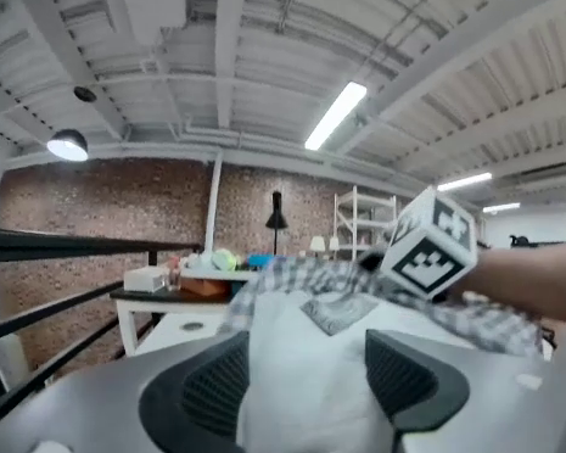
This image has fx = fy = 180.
Tell me how far into the scene the spot at (320, 178) sits, measured from the camera.
a: 3.38 meters
b: 1.90 meters
c: 1.07 meters
a: 3.38 meters
What is the depth value of the spot at (396, 154)?
a: 3.19 meters
b: 1.87 meters
a: 3.19 meters
which one is more distant the spot at (362, 124) or the spot at (227, 188)
a: the spot at (227, 188)
b: the spot at (362, 124)
a: the spot at (227, 188)
